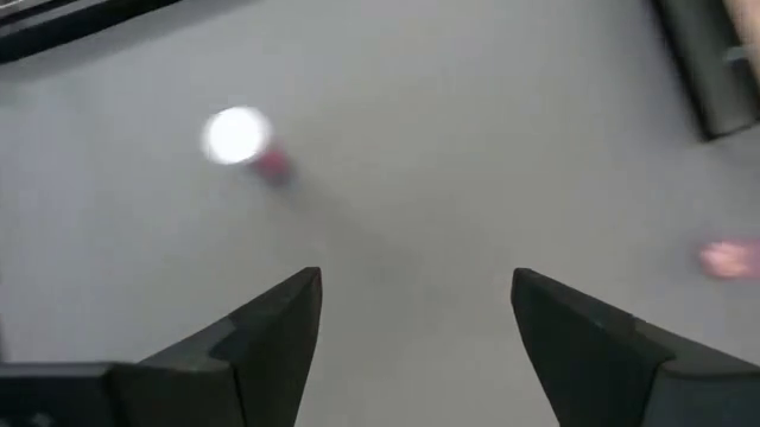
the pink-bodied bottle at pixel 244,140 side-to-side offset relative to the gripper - Left: 7 cm
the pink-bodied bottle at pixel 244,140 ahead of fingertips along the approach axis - 7 cm
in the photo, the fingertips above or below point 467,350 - Above
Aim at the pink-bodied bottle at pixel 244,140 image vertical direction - Up
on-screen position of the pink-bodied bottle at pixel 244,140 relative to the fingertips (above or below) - Above
